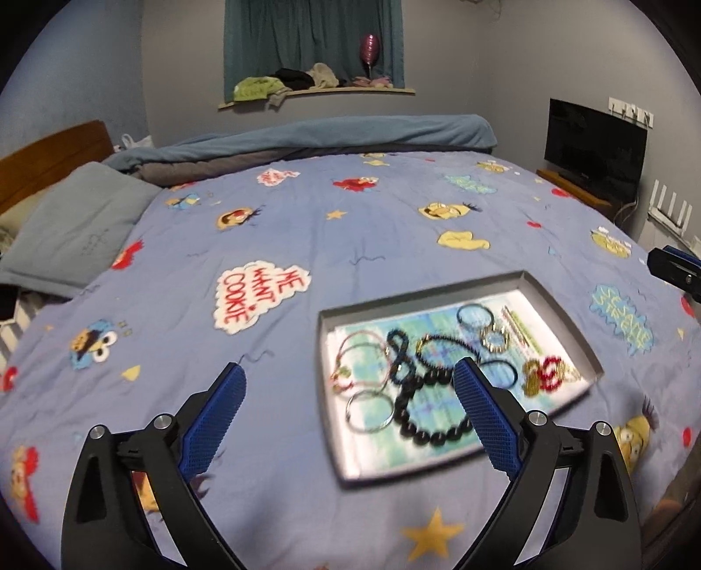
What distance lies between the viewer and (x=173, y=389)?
0.838ft

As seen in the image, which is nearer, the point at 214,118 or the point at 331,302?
the point at 331,302

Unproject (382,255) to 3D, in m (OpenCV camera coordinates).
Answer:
(0.053, -0.055, 0.436)

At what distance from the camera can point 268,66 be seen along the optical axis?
1824 mm

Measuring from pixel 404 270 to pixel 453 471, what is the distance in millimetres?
288

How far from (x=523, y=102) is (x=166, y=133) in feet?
9.358

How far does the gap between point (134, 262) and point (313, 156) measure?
2.684 feet

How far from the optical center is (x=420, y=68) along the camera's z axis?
167.1 cm

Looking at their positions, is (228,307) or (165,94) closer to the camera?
(228,307)

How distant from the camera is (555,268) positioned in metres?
0.379

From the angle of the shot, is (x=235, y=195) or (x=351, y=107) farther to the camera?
(x=351, y=107)

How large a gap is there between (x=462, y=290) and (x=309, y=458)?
0.264 metres

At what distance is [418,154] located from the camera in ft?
3.290

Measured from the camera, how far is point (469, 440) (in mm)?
201

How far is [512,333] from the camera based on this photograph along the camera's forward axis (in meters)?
0.289

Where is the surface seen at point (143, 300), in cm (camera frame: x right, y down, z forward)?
(-35.8, 1.8, 36.8)

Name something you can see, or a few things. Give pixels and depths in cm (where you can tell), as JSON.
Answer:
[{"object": "grey pillow", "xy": [79, 227]}, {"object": "cartoon-print blue bedspread", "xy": [350, 219], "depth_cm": 55.1}]

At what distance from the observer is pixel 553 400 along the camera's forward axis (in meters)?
0.208
